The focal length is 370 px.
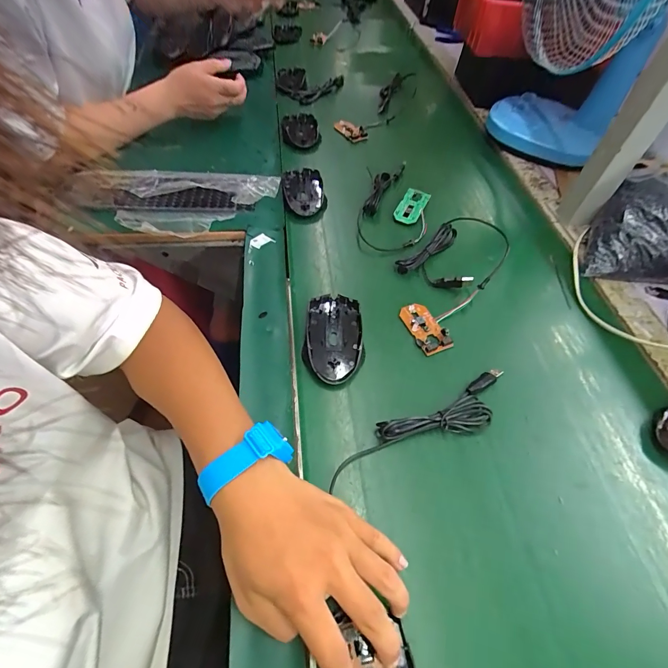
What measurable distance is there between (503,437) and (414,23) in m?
1.304

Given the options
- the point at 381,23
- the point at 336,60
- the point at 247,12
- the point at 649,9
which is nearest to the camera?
the point at 649,9

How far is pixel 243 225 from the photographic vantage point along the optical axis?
0.517 metres

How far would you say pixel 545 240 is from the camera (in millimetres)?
554

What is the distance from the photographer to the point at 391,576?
0.241m

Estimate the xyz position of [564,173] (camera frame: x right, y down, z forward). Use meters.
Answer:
(0.422, -0.294, 0.681)

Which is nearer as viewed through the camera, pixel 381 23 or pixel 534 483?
pixel 534 483

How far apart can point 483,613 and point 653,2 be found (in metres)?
0.685

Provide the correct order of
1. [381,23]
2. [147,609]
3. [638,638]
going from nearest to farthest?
[638,638], [147,609], [381,23]

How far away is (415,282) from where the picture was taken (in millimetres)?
482

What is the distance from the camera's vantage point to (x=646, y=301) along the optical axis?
48.2 centimetres

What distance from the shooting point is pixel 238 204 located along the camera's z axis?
0.525m

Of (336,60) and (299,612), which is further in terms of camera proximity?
(336,60)

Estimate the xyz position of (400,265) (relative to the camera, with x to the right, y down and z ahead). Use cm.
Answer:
(8.5, -8.8, 48.0)

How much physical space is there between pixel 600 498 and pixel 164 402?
0.396m

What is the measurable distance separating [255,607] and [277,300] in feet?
0.979

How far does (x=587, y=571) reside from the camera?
297 mm

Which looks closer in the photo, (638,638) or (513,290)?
(638,638)

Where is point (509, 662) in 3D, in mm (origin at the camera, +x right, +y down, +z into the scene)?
(127, 237, 268)

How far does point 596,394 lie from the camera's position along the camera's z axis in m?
0.394

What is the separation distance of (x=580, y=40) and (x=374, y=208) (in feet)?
1.265

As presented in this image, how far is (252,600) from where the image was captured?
230 millimetres

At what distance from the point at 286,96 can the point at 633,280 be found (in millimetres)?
689
